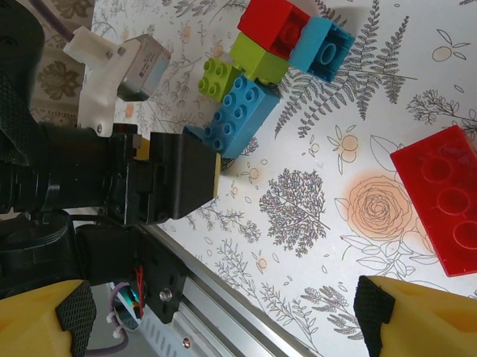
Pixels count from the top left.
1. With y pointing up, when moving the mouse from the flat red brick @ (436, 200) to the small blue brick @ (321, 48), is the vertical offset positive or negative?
Positive
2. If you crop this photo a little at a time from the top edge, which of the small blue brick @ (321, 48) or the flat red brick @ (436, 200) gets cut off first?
The small blue brick
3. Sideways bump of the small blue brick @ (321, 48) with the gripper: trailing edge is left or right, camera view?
Left
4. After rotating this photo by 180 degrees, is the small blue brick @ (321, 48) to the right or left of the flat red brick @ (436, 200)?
Right
